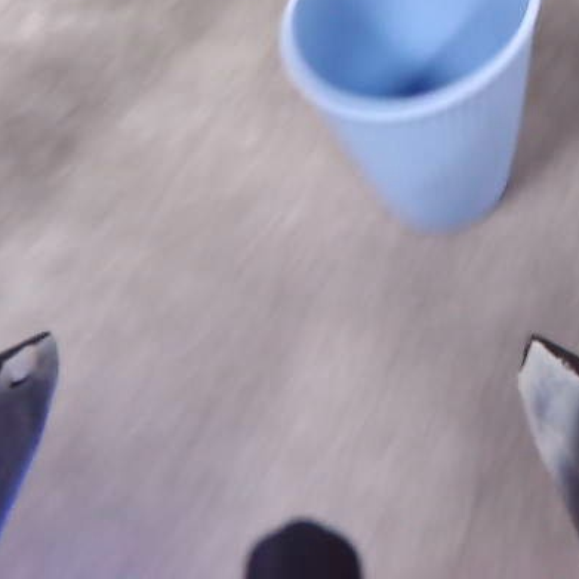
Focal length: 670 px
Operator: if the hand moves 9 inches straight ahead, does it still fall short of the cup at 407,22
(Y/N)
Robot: N
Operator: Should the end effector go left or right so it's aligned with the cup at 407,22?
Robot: right
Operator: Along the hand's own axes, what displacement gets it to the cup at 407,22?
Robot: right 1.8 inches / up 2.0 inches / forward 6.4 inches
